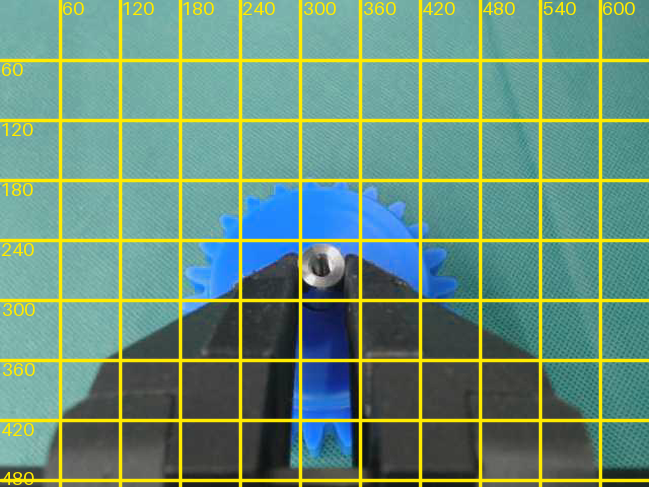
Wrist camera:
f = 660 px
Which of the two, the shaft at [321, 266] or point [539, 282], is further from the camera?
point [539, 282]
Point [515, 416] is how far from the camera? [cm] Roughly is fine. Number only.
8
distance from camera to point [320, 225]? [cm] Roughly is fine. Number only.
18
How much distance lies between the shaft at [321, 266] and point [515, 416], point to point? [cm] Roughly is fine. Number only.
8
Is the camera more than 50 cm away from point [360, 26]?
No.
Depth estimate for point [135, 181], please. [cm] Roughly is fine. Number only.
23
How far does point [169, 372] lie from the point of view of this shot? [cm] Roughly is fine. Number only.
9
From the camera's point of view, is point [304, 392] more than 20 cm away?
No.
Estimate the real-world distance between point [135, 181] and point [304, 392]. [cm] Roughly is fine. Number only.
11
